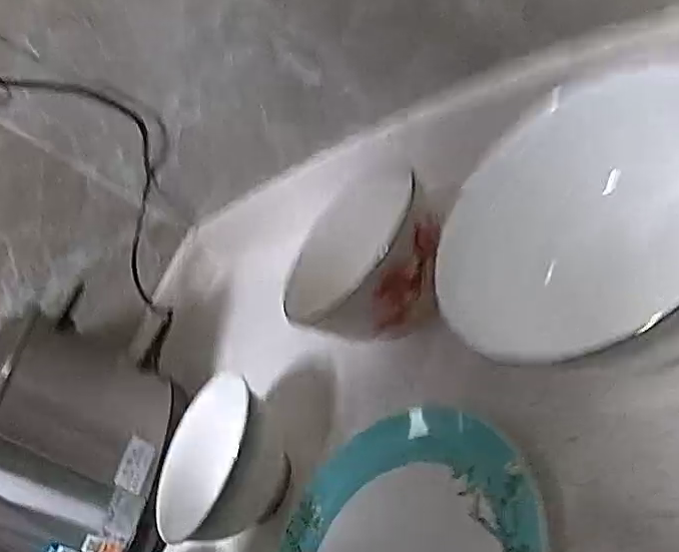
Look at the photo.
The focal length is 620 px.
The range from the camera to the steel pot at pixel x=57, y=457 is 0.466 metres.
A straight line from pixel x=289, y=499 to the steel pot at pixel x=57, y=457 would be 0.231 metres long.
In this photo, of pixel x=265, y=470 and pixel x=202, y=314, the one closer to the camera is pixel x=265, y=470.
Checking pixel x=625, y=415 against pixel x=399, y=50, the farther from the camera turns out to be pixel x=399, y=50.
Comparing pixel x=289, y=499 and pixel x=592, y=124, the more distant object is pixel x=289, y=499.
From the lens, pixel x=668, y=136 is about 0.267 metres away.
